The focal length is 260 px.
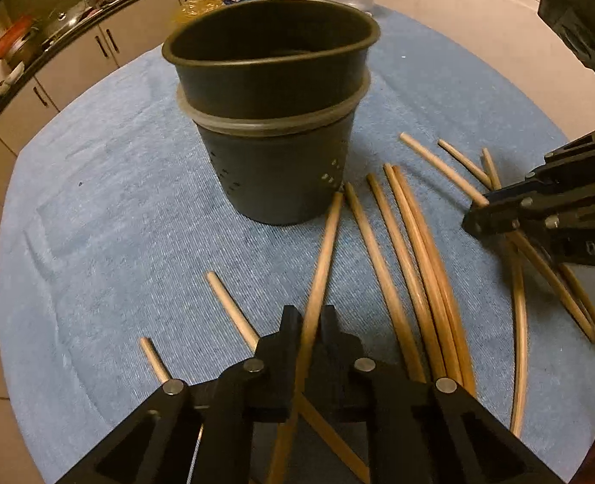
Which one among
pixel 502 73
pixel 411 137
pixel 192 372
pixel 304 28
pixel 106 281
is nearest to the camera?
pixel 304 28

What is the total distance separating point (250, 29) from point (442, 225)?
0.496 feet

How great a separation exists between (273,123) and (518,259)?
0.161 m

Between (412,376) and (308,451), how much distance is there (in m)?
0.064

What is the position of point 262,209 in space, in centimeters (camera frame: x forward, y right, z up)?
(13.0, -1.8, 1.6)

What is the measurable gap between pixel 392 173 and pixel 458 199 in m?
0.049

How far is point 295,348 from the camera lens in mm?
93

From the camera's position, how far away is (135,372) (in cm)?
11.5

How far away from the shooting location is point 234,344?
12.1cm

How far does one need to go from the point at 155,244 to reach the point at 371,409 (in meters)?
0.145

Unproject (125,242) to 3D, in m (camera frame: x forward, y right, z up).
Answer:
(0.147, -0.115, 0.000)

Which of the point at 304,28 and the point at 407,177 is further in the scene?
the point at 407,177

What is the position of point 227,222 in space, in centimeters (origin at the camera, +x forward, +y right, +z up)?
(14.9, -4.1, 1.1)

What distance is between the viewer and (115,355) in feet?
0.388

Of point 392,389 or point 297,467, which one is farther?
point 297,467

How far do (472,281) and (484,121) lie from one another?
16.5 cm

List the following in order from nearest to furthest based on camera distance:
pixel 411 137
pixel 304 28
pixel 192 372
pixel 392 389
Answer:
pixel 392 389 → pixel 304 28 → pixel 192 372 → pixel 411 137

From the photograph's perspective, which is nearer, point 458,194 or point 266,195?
point 266,195

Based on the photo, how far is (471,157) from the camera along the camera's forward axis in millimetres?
163

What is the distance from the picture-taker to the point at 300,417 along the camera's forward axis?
0.106m

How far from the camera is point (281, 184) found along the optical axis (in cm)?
10.9

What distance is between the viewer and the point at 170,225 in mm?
150

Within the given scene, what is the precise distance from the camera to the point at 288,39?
0.099 metres
